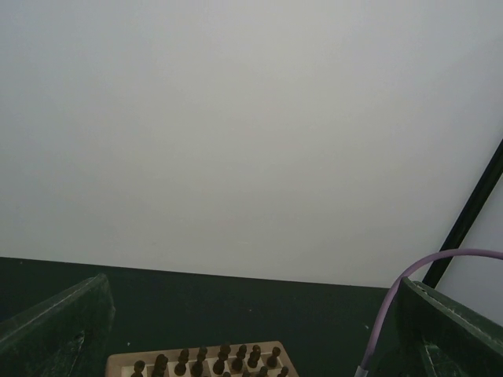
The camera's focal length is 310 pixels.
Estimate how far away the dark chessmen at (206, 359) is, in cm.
49.2
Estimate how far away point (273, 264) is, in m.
0.792
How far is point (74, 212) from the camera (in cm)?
61.2
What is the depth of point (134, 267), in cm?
69.5
